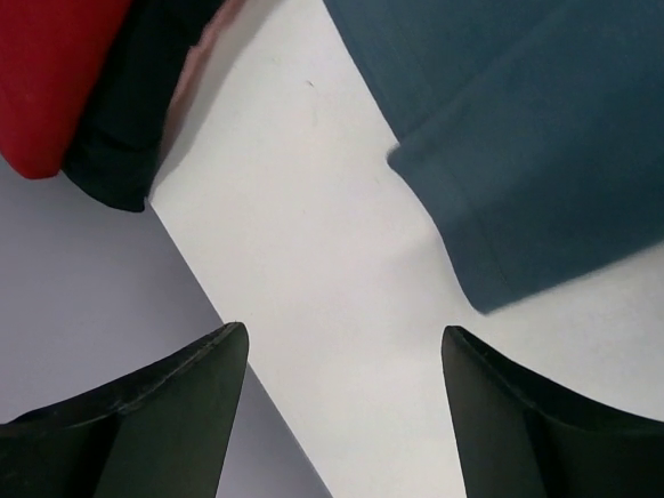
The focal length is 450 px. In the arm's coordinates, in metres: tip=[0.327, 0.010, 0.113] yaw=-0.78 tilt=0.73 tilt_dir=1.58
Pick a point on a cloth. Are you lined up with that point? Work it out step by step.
Cloth: pixel (112, 159)
Where the gripper would land, going straight down: (454, 252)
Gap right in the picture ≈ -0.226 m
Gap up in the picture ≈ 0.034 m
Picture right, in the arm's axes = (cos(yaw), sin(yaw)) = (cos(-0.78), sin(-0.78)) = (0.711, -0.703)
Picture up, in the arm's axes = (-sin(yaw), cos(yaw)) = (0.703, 0.711)
Move = gap right * picture right + gap up * picture up = -0.226 * (0.711, -0.703) + 0.034 * (0.703, 0.711) = (-0.137, 0.183) m
Goal = tip + move = (0.327, 0.010) + (-0.137, 0.183) = (0.190, 0.193) m
Distance to move = sqrt((-0.137)^2 + 0.183^2) = 0.229 m
Lined up (within 0.02 m)? 0.229 >= 0.02, so no
